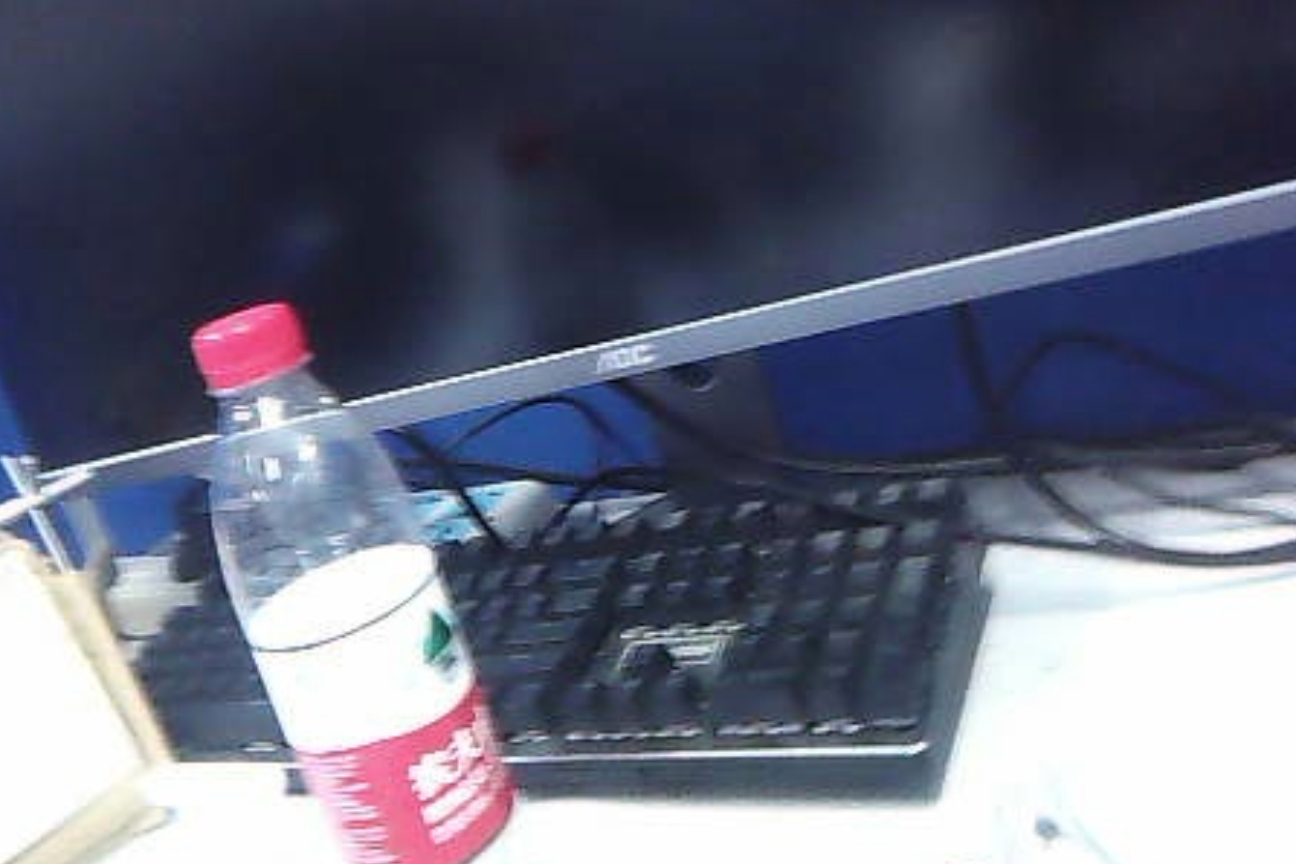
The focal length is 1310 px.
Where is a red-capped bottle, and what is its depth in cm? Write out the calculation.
Location: (326, 558)
Opposite edges: (244, 631), (433, 558)
Span in the image = √((433 - 244)² + (631 - 558)²) = 203 px
Physical span ≈ 6.3 cm
Depth = focal length × physical span / span in the image = 1310 × 6.3 / 203 = 40.7 cm
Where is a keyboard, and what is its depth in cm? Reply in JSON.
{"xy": [763, 645], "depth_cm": 48.1}
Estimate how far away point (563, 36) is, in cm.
51.3
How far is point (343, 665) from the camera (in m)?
0.409
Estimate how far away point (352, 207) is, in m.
0.561
